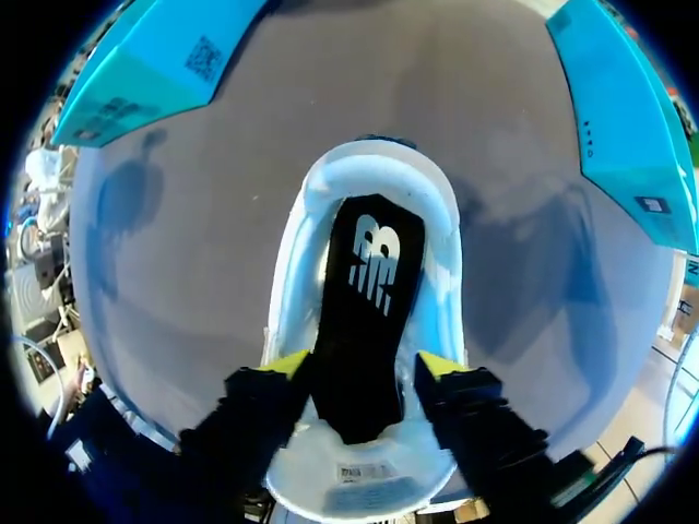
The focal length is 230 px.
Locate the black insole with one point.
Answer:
[368, 284]

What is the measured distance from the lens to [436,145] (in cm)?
16.0

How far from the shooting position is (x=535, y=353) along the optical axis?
0.195 meters

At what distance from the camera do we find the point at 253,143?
6.35 inches

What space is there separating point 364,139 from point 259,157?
8.9 cm

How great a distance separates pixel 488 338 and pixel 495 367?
0.041 m

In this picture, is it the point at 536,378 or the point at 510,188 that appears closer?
the point at 510,188

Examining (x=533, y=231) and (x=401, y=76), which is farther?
(x=533, y=231)

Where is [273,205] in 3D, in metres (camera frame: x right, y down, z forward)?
(-0.074, -0.051, 0.172)

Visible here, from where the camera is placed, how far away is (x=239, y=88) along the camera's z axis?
148 millimetres

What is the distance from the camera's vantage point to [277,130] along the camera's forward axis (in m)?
0.159

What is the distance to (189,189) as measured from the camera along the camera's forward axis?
169 mm

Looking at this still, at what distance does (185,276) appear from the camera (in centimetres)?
18.7

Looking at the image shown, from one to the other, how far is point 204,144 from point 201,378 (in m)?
0.271

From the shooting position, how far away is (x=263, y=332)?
0.195m

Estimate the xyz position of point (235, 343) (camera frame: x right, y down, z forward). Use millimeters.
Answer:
(-132, 76, 199)

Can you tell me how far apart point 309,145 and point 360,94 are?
0.207 ft

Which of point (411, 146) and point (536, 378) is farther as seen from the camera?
point (536, 378)
